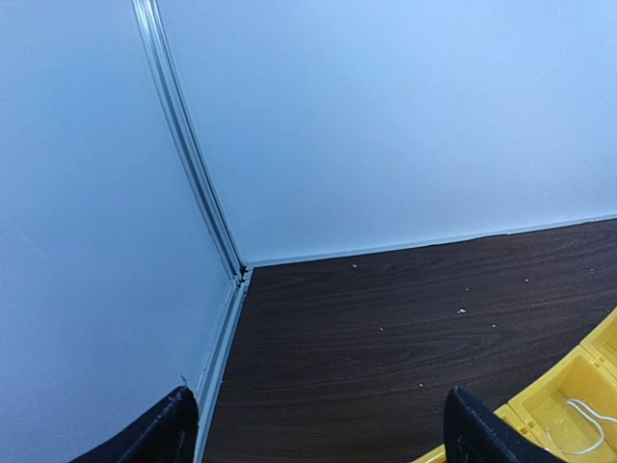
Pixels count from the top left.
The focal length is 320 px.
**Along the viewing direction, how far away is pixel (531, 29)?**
38.5 cm

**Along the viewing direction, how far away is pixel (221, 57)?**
45.3 cm

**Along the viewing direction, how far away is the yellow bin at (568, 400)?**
28.1 cm

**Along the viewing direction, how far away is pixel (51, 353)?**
21.6 cm

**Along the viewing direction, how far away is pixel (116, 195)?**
34.7 cm

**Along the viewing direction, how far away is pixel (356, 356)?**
42.7 cm

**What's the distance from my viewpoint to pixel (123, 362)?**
31.2 cm

